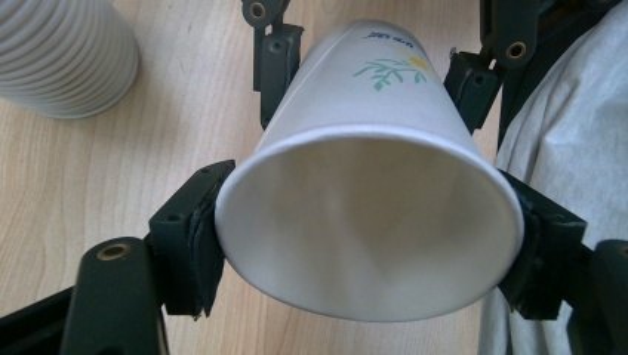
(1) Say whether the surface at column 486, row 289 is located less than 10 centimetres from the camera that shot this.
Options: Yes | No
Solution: Yes
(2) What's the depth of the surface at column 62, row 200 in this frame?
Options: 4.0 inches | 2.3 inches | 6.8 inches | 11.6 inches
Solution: 6.8 inches
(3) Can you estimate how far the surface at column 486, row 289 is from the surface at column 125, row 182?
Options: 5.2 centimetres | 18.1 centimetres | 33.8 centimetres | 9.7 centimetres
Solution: 18.1 centimetres
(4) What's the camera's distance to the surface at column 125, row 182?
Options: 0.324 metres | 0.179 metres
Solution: 0.179 metres
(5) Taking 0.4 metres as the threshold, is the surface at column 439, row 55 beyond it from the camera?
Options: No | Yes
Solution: No
